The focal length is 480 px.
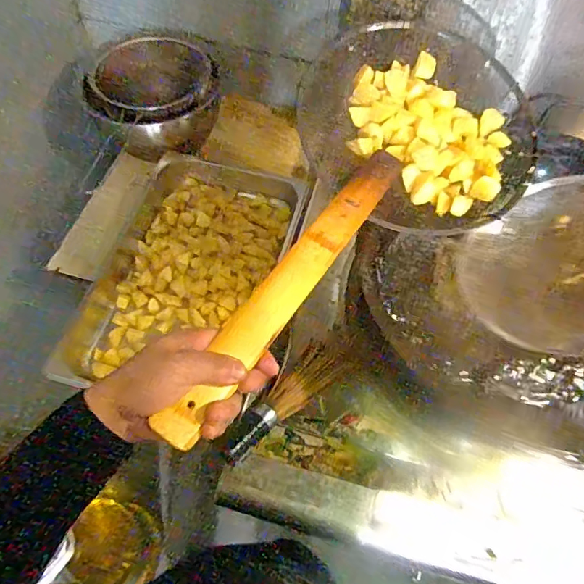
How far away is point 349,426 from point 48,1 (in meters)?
0.888

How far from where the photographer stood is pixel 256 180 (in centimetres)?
108.3

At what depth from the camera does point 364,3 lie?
2.688 ft

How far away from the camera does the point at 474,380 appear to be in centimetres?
74.5

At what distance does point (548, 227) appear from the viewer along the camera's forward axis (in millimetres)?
710

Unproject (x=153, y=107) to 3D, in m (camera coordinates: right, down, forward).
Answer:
(-0.296, -0.394, 1.018)

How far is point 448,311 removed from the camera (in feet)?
2.525

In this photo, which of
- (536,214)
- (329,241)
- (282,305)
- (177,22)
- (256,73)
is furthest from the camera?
(256,73)

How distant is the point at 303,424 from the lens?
0.780 m

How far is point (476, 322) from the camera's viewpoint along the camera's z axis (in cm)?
75.3

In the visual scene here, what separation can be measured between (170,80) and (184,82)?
3.0 centimetres

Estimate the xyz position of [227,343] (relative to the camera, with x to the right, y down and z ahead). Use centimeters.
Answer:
(-5.3, 4.3, 39.7)

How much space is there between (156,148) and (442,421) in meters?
0.799

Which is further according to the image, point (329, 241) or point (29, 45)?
point (29, 45)

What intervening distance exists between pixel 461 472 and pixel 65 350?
2.338 ft

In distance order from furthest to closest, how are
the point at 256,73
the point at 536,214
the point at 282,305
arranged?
the point at 256,73
the point at 536,214
the point at 282,305

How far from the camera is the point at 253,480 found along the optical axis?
749mm

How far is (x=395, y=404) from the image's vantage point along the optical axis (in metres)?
0.781

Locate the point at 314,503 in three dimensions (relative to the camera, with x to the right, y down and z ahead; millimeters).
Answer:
(33, 311, 699)

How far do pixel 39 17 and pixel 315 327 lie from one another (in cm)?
71.3

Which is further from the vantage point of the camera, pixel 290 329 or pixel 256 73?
pixel 256 73

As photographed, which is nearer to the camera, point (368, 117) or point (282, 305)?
point (282, 305)

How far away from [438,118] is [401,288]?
0.284 metres
